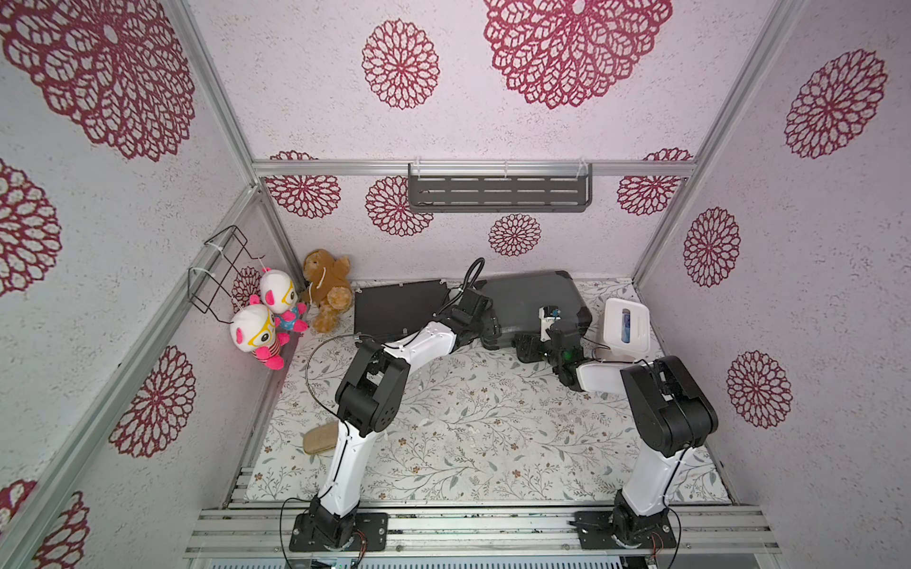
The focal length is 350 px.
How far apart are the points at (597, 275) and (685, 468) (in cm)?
67.4
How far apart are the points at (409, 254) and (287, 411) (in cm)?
60.4
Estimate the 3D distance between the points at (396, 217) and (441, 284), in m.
0.250
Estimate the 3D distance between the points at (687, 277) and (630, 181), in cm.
32.4
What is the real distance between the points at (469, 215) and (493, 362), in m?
0.453
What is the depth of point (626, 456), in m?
0.863
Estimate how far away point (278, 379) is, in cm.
103.1
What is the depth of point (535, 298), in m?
1.066
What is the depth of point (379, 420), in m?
0.562
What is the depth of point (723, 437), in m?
0.891
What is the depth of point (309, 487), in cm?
81.8
